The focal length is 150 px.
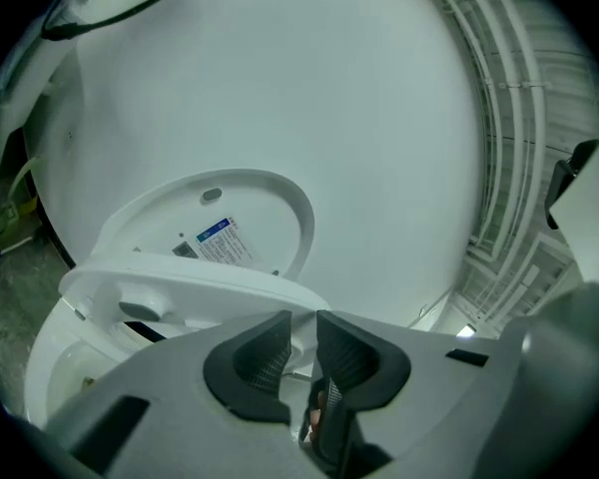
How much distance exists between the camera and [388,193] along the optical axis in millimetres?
454

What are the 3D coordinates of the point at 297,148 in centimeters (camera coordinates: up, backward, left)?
(20.2, -30.1, 0.6)

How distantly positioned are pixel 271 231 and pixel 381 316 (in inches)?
39.06

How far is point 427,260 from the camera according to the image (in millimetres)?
783

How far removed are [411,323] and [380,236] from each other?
62.93 inches

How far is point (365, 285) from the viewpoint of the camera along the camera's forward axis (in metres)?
0.64

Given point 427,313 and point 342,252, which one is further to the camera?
point 427,313

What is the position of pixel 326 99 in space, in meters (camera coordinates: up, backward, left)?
(0.320, -0.264, -0.061)

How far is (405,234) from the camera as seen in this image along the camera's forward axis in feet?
1.92

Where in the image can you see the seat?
(183, 283)

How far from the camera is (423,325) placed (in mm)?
1705

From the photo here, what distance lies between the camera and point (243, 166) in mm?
278

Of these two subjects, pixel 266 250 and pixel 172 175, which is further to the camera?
pixel 266 250

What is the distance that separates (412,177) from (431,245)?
1.744 feet

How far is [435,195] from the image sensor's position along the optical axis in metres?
0.56

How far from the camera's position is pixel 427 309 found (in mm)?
1328

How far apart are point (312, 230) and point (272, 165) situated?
0.627 ft

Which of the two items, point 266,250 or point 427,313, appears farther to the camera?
point 427,313
